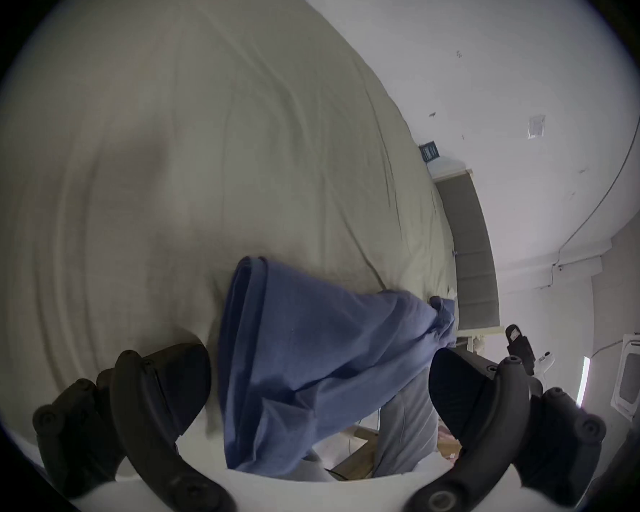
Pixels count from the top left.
### Is the point at (284, 235) nearer than 10 inches to the camera or not?
A) Yes
B) No
A

### The point at (156, 147) is how far from the camera?
A) 2.0 inches
B) 2.9 inches
B

### Determine whether the point at (500, 247) or the point at (336, 152) is closer to the camera.
A) the point at (336, 152)
B) the point at (500, 247)
A

### what is the distance from camera to the point at (478, 213) minus the distance to the point at (280, 137)
A) 80.7 inches
B) 173.4 inches
C) 37.6 inches
C

### depth from camera for the point at (378, 210)
A) 2.4 inches
B) 10.8 inches
C) 4.0 inches
D) 6.6 inches
B

